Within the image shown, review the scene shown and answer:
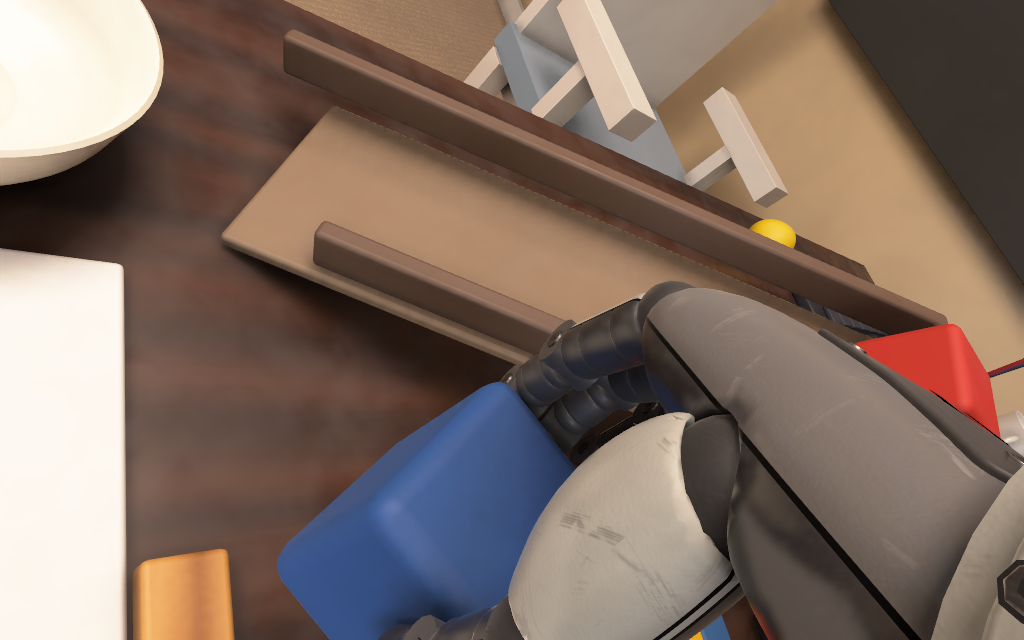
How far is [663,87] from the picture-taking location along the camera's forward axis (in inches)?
64.23

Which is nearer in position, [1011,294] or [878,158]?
[1011,294]

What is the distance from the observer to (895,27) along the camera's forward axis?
1.44m

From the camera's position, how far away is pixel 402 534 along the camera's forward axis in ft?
0.38

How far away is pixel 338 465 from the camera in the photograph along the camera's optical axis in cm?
29.4

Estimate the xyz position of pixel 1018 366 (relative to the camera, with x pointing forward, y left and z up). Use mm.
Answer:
(1047, -874, -80)

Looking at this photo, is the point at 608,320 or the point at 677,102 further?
the point at 677,102

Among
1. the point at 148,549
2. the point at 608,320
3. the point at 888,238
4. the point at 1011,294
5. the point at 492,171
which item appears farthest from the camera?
the point at 888,238

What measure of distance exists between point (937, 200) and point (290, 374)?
156.9 centimetres

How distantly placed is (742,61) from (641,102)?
0.92 m

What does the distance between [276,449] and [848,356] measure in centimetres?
25.5

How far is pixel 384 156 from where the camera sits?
0.37 metres

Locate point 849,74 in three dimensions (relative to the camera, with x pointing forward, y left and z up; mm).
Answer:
(1558, -866, 630)

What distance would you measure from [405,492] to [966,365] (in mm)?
306

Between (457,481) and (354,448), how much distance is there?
0.19m

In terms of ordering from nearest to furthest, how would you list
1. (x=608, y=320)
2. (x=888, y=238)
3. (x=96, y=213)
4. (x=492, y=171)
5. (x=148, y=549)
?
(x=608, y=320) < (x=148, y=549) < (x=96, y=213) < (x=492, y=171) < (x=888, y=238)

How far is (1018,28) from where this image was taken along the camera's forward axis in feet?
4.15

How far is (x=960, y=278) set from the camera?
134.8 centimetres

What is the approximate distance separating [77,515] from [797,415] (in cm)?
24.3

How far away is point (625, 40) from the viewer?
1448mm

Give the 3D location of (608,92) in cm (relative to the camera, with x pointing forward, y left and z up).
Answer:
(107.3, -17.1, 40.2)

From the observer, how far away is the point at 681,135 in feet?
6.26

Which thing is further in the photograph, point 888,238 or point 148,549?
point 888,238
